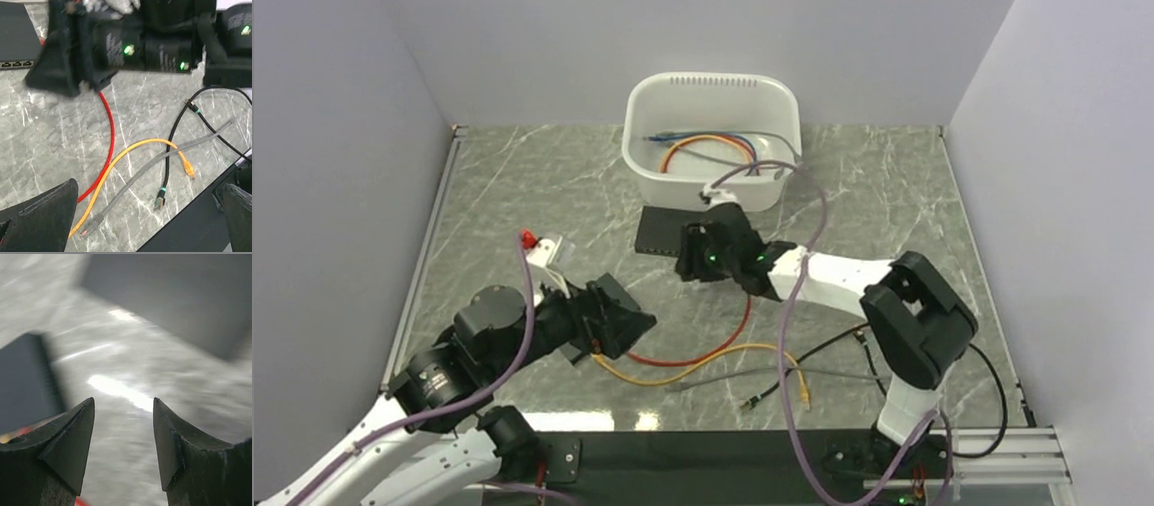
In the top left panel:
What's the sideways correction so the jaws line up with the orange plug seen at x=188, y=171?
Answer: 0.060 m to the right
how far ahead of the gripper tips is the orange plug seen at x=188, y=171 along its axis
Answer: ~0.225 m
